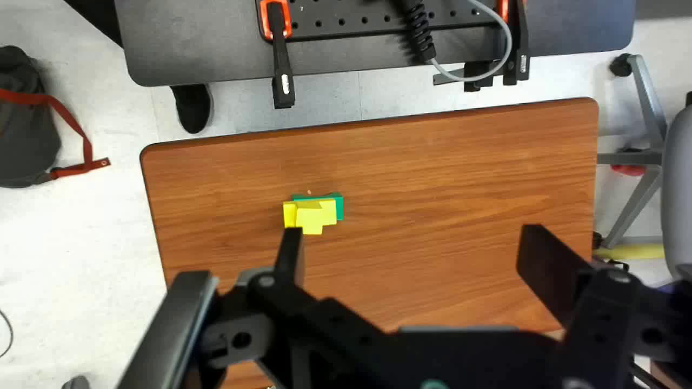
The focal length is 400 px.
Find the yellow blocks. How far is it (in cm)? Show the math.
Location: (311, 216)
Opposite edges: (284, 218), (336, 216)
Span in pixels = sqrt((336 - 284)^2 + (218 - 216)^2) = 52 px
Actual span ≈ 6.4 cm
Distance from the camera = focal length * actual span / span in pixels = 400 * 6.4 / 52 = 49.2 cm
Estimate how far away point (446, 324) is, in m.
0.584
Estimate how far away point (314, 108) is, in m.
1.209
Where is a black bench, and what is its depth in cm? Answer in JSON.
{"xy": [190, 48], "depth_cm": 45.3}
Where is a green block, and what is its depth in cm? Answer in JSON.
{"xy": [340, 208], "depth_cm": 49.1}
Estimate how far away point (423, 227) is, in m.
0.542
